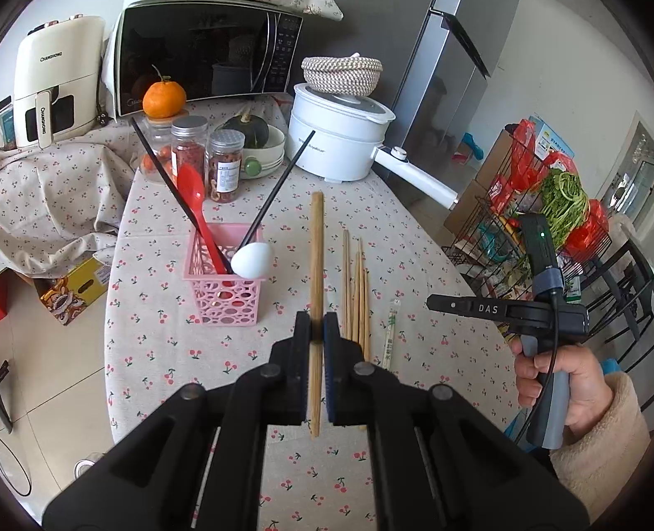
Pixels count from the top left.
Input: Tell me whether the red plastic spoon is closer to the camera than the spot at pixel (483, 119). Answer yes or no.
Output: Yes
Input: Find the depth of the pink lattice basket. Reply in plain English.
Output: Depth: 22.2 centimeters.
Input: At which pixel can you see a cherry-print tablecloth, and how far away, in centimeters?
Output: (161, 352), 23.2 centimeters
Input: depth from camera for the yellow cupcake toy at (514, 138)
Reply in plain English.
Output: I'd need a view that shows the yellow cupcake toy, and this one doesn't.
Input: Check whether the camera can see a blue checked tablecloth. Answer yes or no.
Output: No
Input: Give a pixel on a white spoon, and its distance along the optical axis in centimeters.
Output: (252, 260), 18.5 centimeters
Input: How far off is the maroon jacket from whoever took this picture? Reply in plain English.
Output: I can't spot any maroon jacket.
